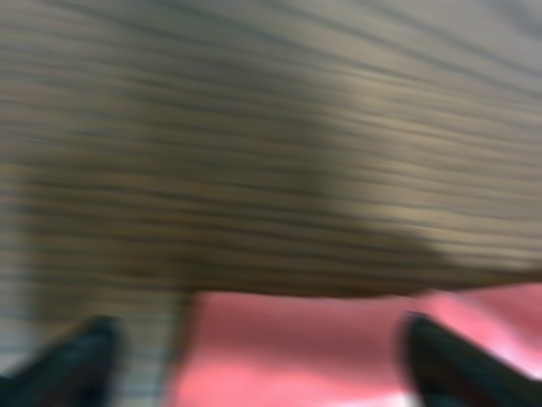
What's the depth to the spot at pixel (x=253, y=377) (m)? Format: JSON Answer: {"result_m": 0.120}
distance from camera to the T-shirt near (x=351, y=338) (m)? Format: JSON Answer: {"result_m": 0.132}
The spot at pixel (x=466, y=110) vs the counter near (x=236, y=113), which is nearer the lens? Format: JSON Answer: {"result": "counter near (x=236, y=113)"}
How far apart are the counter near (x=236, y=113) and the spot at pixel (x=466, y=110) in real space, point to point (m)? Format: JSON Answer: {"result_m": 0.105}
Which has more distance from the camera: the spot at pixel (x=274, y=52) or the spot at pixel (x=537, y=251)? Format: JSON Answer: {"result": "spot at pixel (x=537, y=251)"}
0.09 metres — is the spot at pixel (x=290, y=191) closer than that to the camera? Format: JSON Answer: {"result": false}
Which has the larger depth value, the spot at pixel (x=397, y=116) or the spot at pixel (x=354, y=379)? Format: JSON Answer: {"result": "spot at pixel (x=397, y=116)"}
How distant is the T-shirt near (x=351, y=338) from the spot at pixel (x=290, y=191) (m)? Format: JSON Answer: {"result_m": 0.057}
